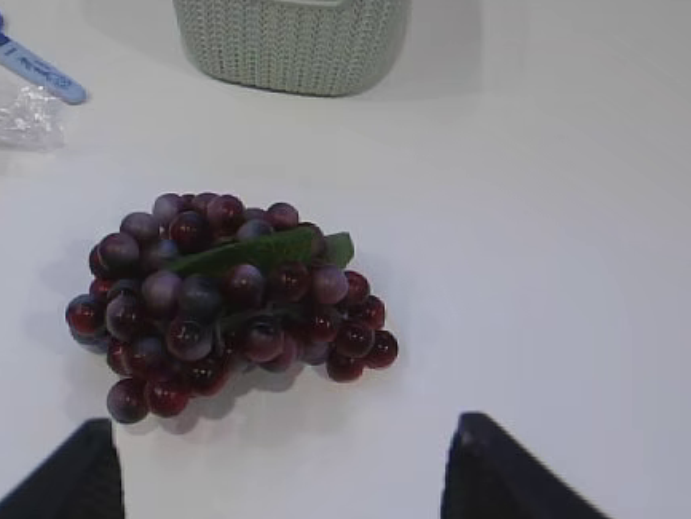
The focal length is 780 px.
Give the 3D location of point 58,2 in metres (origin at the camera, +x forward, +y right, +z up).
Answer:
(0.536, -0.199, 0.178)

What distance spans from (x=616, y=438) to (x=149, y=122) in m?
0.315

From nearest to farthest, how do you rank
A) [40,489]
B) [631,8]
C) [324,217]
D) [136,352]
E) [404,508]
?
[40,489], [136,352], [404,508], [324,217], [631,8]

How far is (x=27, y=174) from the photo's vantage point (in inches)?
17.16

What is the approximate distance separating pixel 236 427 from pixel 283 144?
191 millimetres

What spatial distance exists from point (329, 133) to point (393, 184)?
5.6cm

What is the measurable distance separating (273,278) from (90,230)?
0.138 meters

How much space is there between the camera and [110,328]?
319mm

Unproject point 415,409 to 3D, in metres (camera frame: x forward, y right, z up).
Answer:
(0.379, 0.034, -0.072)

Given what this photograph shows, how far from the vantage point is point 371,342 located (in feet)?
1.187

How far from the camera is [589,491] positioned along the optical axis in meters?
0.366

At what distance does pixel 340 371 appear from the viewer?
0.370 meters

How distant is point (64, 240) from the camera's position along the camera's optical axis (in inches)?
16.18

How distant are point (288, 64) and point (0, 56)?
0.598 feet

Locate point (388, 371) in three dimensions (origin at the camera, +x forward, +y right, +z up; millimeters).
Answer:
(390, 21, -55)

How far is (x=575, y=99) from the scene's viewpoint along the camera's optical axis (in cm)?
54.2

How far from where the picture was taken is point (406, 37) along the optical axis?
1.847 feet

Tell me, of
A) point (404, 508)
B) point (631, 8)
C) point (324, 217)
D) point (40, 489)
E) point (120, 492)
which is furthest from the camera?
point (631, 8)

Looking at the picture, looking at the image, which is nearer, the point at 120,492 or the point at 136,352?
the point at 120,492

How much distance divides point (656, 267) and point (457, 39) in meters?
0.218

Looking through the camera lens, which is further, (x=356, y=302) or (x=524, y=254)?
(x=524, y=254)

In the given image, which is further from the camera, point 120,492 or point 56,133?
point 56,133

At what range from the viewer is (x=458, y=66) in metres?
0.550
